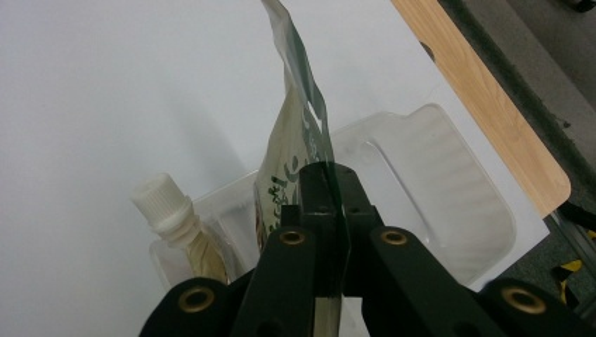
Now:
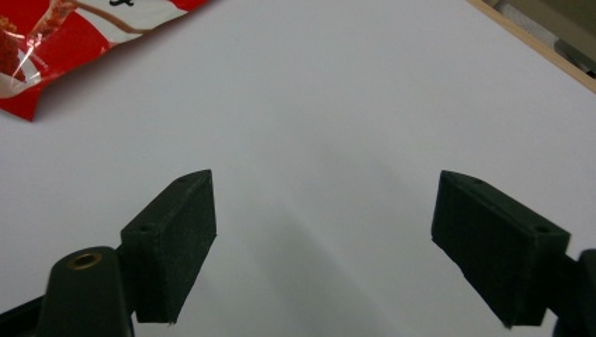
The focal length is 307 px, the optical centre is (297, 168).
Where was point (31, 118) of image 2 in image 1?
out of view
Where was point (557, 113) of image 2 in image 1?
[347, 26]
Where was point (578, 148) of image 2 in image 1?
[342, 52]
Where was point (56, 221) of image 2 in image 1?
out of view
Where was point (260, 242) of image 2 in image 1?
[83, 69]
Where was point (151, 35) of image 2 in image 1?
out of view
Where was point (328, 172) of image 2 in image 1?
[136, 42]
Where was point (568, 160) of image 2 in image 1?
[325, 59]
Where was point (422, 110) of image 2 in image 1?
[225, 13]
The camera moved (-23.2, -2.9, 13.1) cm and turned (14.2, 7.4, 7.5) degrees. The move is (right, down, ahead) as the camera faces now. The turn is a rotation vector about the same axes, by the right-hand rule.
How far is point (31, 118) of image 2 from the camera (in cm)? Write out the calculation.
In image 1: out of view, so can't triangulate
Estimated depth ≈ 14.6 cm
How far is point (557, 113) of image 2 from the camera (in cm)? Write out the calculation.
In image 1: (347, 26)
Lens distortion: small
With the camera's turn undone = (347, 26) rotated by (-14.2, -7.4, -7.5) degrees = (292, 109)
Shift in x = 292 − 557 = -265 px
Pixels from centre = 292 − 297 = -5 px
Depth = (focal length × move right − pixels from centre × move ahead) ÷ shift = (307 × (-23.2) − (-5) × 13.1) ÷ (-265) = (-7122.4 − (-65.5)) ÷ (-265) = -7056.9 ÷ (-265) = 26.6 cm
